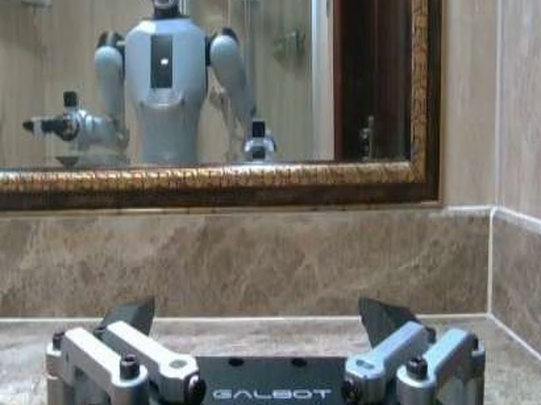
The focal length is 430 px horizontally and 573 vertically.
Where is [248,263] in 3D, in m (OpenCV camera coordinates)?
(-0.036, 0.069, 0.661)

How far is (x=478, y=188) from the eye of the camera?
0.676 metres

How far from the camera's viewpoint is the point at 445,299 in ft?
2.216

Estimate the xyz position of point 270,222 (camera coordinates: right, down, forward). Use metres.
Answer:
(-0.002, 0.022, 0.656)

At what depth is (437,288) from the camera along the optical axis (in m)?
0.673

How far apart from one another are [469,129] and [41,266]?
67.9 centimetres

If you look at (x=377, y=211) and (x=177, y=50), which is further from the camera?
(x=177, y=50)

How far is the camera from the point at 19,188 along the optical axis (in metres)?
0.626

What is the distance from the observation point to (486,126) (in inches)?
26.35

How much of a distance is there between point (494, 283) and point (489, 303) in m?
0.027

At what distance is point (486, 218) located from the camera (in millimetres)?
666

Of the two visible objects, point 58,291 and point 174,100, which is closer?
point 58,291

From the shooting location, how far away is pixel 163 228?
65.1 centimetres

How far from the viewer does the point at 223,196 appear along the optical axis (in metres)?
0.646

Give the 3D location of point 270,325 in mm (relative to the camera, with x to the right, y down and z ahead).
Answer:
(-2, 136, 648)

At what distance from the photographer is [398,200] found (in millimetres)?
661

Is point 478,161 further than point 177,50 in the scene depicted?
No

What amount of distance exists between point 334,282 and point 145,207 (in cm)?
30.3

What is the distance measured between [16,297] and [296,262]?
444 millimetres

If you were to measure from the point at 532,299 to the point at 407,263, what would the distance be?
0.158m

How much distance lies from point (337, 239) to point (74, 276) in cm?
41.0
